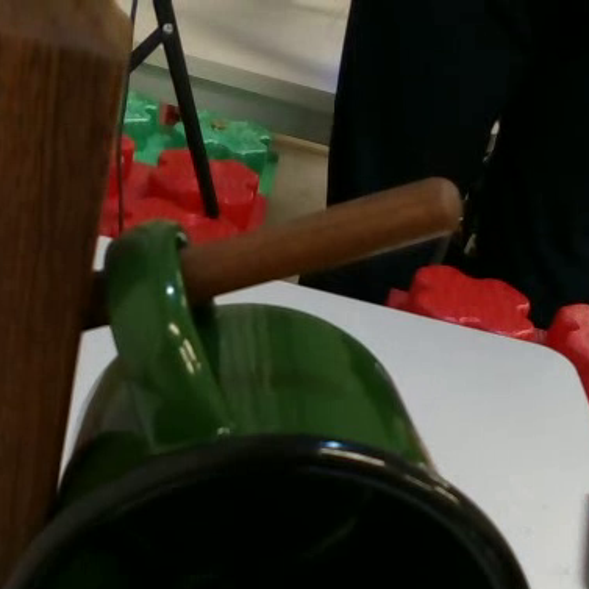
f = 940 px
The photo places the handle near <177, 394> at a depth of 145 millimetres.
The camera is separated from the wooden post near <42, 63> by 128 millimetres.
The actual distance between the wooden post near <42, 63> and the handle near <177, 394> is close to 51 millimetres.
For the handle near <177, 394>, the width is 13 millimetres.
